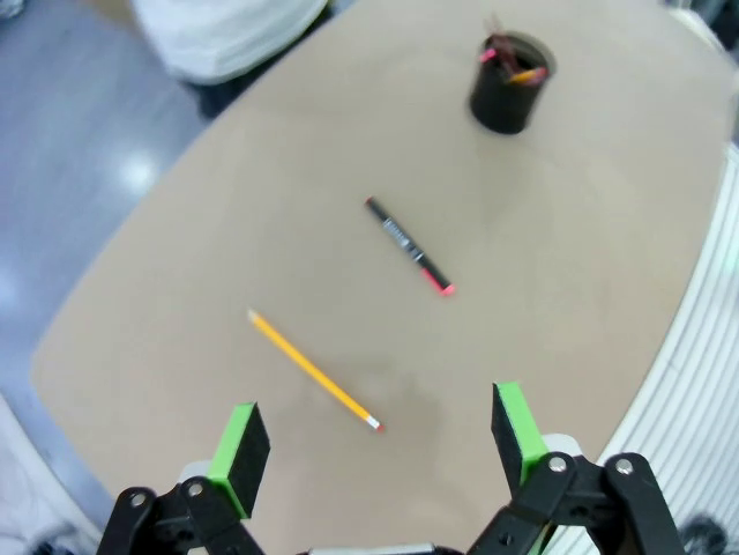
- Is the spot at <570, 90> at less than 65 centimetres from the camera?
- Yes
- Camera-to-spot at <382, 164> range in cm? Roughly is fine. Reply in plain English.
- It's roughly 47 centimetres from the lens.
- Is the spot at <516, 417> nearer the camera than the spot at <196, 386>, or is it the reverse? Reply in plain English.
- Closer: the spot at <516, 417>
- Guess how far the spot at <288, 436> is from the lens. I need it in cm. Roughly is fine. Reply in plain English.
- It's 40 centimetres away.
- Please estimate how far the spot at <254, 528> lies from the spot at <95, 306>. I need it in cm. Roughly is fine. Reply in plain English.
- Estimated: 32 centimetres.
- From where the camera stands, is the spot at <254, 528> or the spot at <95, 306> closer? Reply in plain English.
- Should be the spot at <254, 528>.
